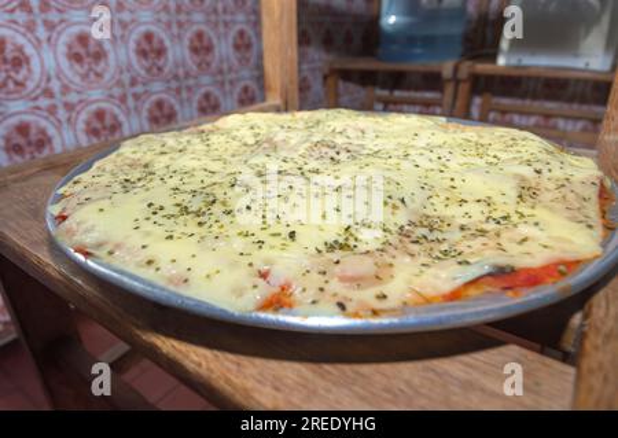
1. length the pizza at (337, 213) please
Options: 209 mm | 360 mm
360 mm
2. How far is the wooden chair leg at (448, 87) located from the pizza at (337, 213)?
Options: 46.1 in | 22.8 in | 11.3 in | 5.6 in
22.8 in
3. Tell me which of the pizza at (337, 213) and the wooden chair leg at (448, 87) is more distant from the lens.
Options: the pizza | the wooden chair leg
the wooden chair leg
